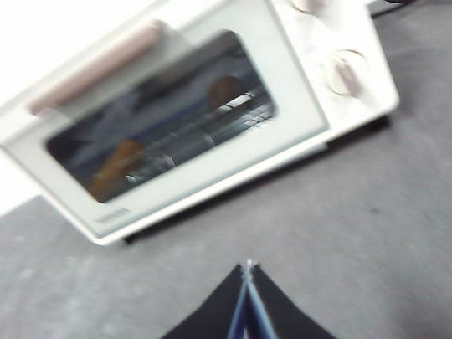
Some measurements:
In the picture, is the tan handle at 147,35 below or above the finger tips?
above

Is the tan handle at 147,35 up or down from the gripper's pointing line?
up

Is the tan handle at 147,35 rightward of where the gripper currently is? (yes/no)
no

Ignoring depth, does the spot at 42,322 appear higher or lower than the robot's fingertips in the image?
lower

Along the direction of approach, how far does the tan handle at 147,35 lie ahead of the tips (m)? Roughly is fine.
about 0.19 metres

